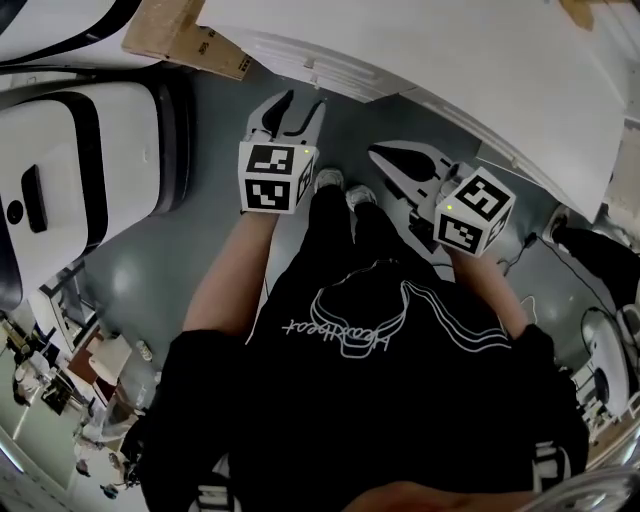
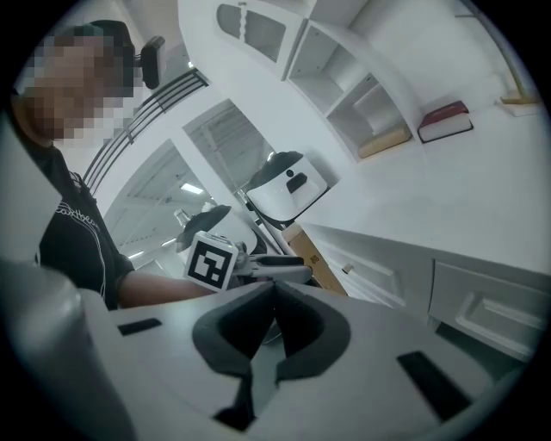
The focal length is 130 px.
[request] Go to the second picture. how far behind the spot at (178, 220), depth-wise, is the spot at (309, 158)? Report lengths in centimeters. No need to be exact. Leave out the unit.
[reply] 26
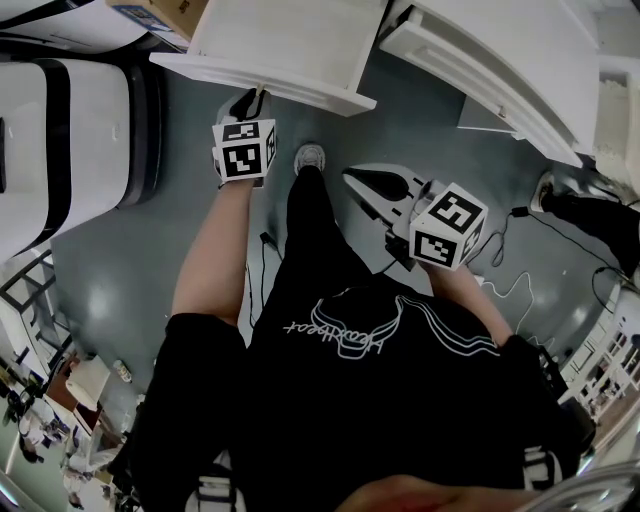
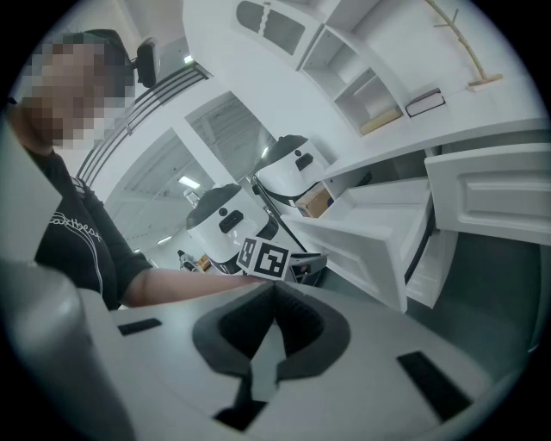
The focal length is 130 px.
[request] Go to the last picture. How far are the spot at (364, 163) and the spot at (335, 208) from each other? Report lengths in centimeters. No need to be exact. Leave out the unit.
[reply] 24
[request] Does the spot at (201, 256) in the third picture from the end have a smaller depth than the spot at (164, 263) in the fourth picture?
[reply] yes
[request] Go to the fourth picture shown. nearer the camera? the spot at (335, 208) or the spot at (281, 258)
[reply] spot at (281, 258)
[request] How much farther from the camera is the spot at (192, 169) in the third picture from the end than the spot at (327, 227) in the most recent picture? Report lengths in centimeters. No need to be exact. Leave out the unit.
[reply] 116
